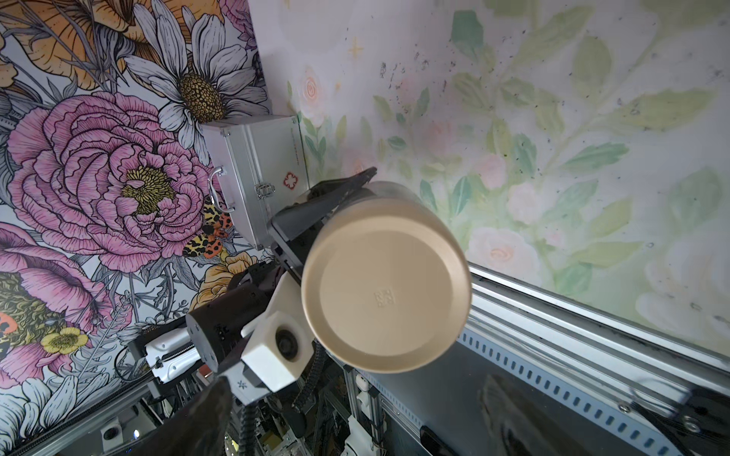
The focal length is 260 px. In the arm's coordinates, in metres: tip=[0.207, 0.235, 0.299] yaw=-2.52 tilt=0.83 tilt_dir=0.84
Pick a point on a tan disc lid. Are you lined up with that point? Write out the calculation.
Tan disc lid: pixel (386, 281)
Where the gripper would land, going straight down: (418, 325)
Offset right in the picture ~ -0.016 m
Offset up in the picture ~ 0.017 m
Picture right, in the arm's axes = (cos(yaw), sin(yaw)) = (cos(-2.52), sin(-2.52)) = (-0.813, -0.582)
Picture up, in the arm's axes = (-sin(yaw), cos(yaw)) = (0.582, -0.813)
Move = offset right * picture right + offset up * picture up = -0.016 * (-0.813, -0.582) + 0.017 * (0.582, -0.813) = (0.023, -0.005) m
Goal = tip + move = (0.207, 0.235) + (0.023, -0.005) = (0.230, 0.230) m
Length of the move = sqrt(0.023**2 + (-0.005)**2) = 0.024 m
Lined up (within 0.02 m)? 0.024 >= 0.02, so no
